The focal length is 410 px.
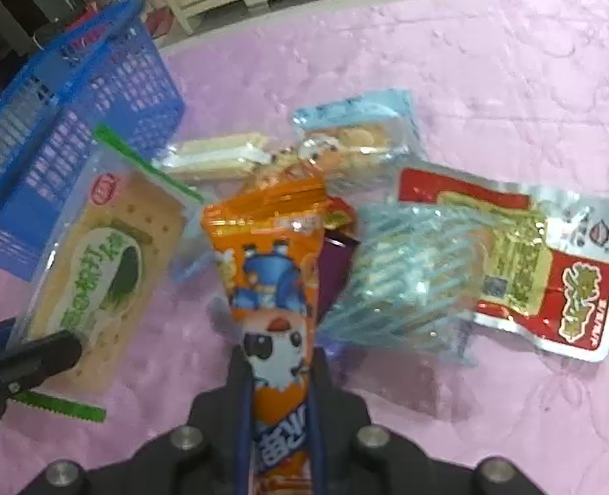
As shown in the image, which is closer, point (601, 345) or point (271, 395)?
point (271, 395)

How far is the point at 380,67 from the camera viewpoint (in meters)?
0.295

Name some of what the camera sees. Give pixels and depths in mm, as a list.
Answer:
- basket [115, 92]: 254 mm
- wafer pack [215, 156]: 274 mm
- orange cartoon snack packet [275, 294]: 103 mm

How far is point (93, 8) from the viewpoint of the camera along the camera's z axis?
1.439 m

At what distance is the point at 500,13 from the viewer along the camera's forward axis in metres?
0.295

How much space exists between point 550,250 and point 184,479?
0.181 meters

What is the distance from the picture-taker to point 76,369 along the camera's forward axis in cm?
15.2

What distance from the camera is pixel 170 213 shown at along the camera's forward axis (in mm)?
182

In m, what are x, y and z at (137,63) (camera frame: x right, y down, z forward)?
(-0.126, -0.143, 0.276)

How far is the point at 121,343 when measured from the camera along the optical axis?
0.562 ft

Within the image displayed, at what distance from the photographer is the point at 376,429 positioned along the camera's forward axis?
0.261 feet

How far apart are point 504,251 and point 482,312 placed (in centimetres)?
3.1

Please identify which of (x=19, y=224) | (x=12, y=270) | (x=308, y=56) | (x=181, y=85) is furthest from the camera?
(x=181, y=85)

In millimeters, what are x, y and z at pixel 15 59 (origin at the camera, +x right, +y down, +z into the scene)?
(-2433, -1630, 2596)

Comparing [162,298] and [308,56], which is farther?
[308,56]

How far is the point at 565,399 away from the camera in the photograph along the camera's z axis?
144 mm

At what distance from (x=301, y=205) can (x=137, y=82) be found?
0.238 meters

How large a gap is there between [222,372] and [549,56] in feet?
1.046
